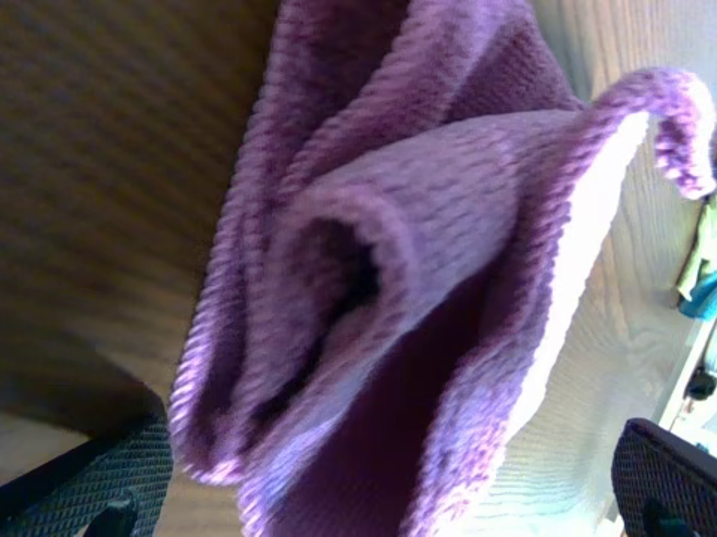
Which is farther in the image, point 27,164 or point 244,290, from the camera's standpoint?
point 244,290

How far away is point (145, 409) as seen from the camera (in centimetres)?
9.7

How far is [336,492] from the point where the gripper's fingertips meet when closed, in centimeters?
1.3

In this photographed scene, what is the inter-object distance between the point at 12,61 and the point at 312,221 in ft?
0.144

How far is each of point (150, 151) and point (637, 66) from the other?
0.230 m

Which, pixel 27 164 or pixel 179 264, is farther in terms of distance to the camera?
pixel 179 264

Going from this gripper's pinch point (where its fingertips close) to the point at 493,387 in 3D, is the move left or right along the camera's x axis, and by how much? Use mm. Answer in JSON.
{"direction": "right", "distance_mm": 20}

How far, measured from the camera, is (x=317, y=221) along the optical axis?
7.1cm

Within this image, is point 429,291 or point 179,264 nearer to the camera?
point 429,291

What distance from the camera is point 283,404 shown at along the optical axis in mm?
82

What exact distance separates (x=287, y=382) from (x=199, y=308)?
0.025m

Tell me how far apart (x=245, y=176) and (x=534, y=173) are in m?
0.050

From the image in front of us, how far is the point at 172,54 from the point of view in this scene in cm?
7.9

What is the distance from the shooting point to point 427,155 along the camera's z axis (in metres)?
0.071

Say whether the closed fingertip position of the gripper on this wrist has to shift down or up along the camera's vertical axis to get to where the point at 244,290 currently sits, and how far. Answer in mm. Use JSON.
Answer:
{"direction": "up", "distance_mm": 30}

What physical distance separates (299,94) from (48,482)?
71mm

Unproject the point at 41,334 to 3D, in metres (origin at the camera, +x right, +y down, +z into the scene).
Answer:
(-0.050, 0.011, 0.079)

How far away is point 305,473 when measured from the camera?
3.42 inches

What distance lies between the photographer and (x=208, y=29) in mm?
81

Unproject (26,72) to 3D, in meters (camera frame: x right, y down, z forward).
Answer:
(-0.044, -0.026, 0.067)

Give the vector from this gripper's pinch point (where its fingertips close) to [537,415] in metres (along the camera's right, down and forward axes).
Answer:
(0.107, 0.058, 0.201)

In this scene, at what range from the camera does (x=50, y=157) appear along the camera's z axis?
0.236 feet

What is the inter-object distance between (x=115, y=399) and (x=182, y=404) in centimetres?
1.2

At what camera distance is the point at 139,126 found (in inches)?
3.10

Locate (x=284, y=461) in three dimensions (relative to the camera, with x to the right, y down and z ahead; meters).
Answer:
(-0.012, 0.033, 0.083)
